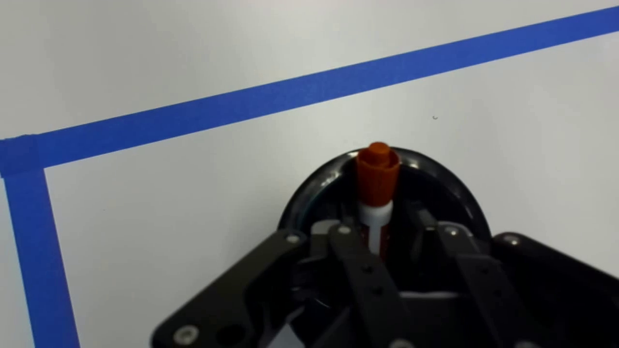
In camera depth, does carrying the blue tape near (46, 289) to the orange-red cap near (377, 157) take it farther from the lens or closer to the lens?
Answer: closer
Up or down in the image: which way must the blue tape move to reach the orange-red cap near (377, 157)?
Answer: up
The orange-red cap near (377, 157) stays put; if you carried the blue tape there, would you move it right or left across the image?
Answer: right
In the robot's view, is the orange-red cap near (377, 157) narrower than 1.2 in? True or false?
Answer: true
